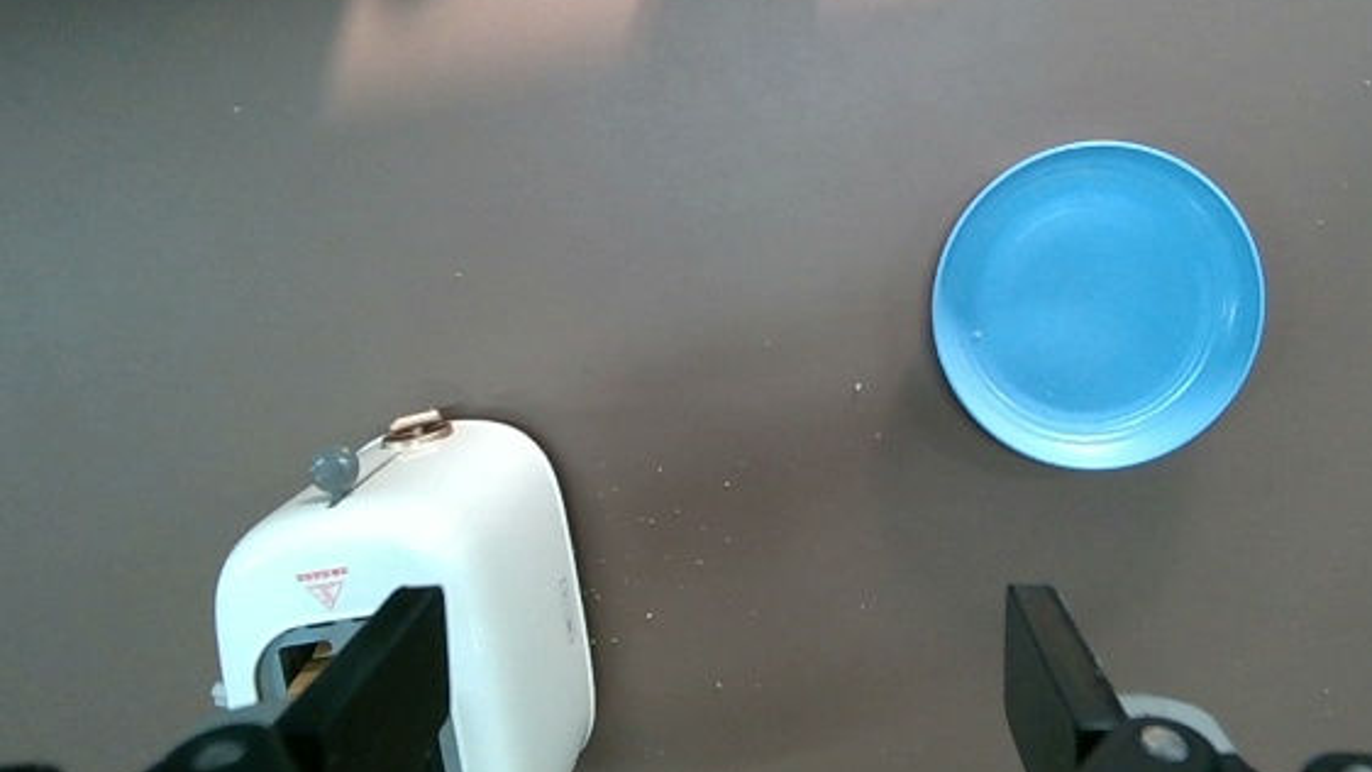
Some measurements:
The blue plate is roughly 0.20 meters across.
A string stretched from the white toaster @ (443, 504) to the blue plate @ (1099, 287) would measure 0.39 meters.
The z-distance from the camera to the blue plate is 0.58 meters.
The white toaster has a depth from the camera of 0.45 meters.
